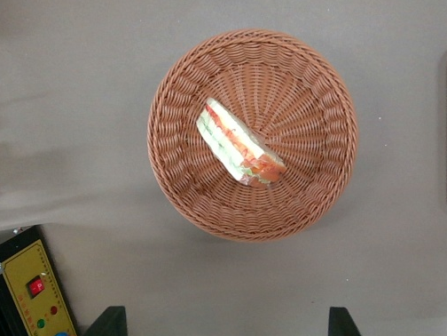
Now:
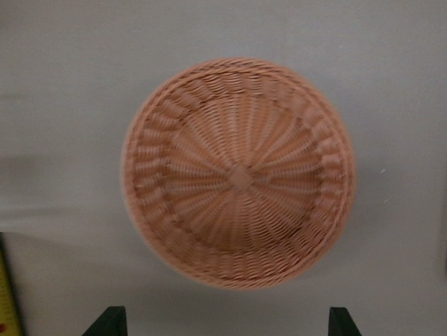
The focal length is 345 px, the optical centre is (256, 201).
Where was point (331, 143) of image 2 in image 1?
[331, 97]
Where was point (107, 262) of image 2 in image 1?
[140, 238]
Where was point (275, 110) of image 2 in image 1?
[277, 75]
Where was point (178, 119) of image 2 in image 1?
[191, 95]
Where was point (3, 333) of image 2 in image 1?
[55, 315]
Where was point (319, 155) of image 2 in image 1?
[322, 110]
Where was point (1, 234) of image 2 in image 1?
[40, 226]
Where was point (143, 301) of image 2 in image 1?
[177, 270]
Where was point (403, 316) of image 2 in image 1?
[414, 250]
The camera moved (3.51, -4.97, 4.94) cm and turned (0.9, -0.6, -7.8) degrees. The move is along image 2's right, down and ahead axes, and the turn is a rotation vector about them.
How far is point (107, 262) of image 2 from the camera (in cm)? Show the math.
Match in image 1: (140, 238)
Lens distortion: small
Corrected for the turn = (140, 238) rotated by (-0.9, 0.6, 7.8) degrees = (140, 228)
Disparity in y = 228 - 262 = -34 px
Pixels from centre = 228 - 201 = 27 px
Depth = (focal length × move down - pixels from centre × move ahead) / disparity = (345 × (-4.97) - 27 × 4.94) / (-34) = (-1714.65 - 133.38) / (-34) = -1848.03 / (-34) = 54.4 cm
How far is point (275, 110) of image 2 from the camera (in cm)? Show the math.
Match in image 1: (277, 75)
Lens distortion: small
Corrected for the turn = (277, 75) rotated by (-0.9, 0.6, 7.8) degrees = (297, 85)
Disparity in y = 85 - 110 = -25 px
Pixels from centre = 85 - 201 = -116 px
Depth = (focal length × move down - pixels from centre × move ahead) / disparity = (345 × (-4.97) - (-116) × 4.94) / (-25) = (-1714.65 - (-573.04)) / (-25) = -1141.61 / (-25) = 45.7 cm
